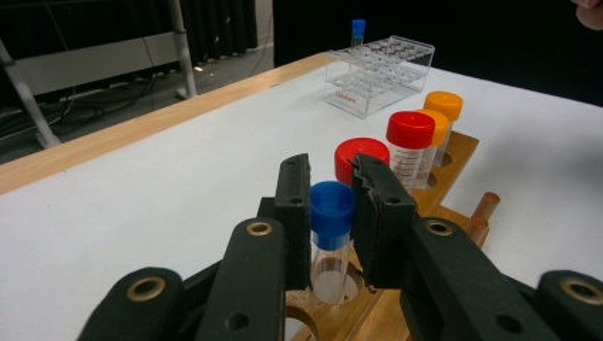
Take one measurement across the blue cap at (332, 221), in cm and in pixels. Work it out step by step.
True span ≈ 2.0 cm
Edges: (332, 181), (332, 249)
Apparent span = 249 − 181 = 68 px
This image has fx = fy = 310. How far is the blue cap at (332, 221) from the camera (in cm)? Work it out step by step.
Depth = focal length × true span ÷ apparent span = 310 × 2.0 ÷ 68 = 9.1 cm
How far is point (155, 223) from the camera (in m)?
0.261
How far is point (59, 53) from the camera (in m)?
1.320
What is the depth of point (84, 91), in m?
1.856
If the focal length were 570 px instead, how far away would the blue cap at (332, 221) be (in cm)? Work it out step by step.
Depth = focal length × true span ÷ apparent span = 570 × 2.0 ÷ 68 = 16.8 cm
